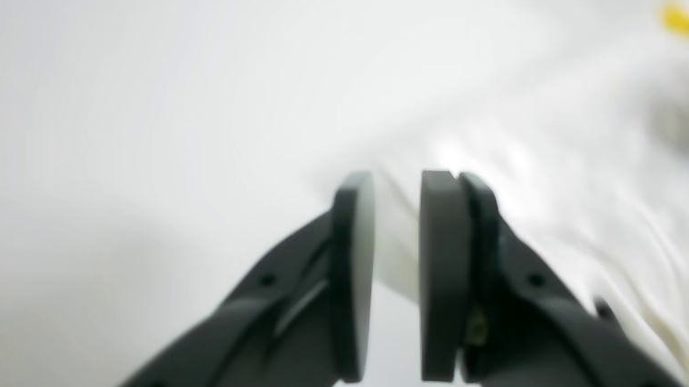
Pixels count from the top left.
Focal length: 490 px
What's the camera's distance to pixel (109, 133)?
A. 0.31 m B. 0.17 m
A.
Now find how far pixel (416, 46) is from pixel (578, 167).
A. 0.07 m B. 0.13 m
B.
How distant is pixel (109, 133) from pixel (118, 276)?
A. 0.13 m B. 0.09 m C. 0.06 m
B.
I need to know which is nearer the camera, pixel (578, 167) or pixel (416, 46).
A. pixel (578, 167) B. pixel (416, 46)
A.
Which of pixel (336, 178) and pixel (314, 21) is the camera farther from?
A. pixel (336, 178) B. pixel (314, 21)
B.
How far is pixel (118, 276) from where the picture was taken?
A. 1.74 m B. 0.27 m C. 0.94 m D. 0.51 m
B.
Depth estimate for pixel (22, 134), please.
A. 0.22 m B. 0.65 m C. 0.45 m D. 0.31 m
D.
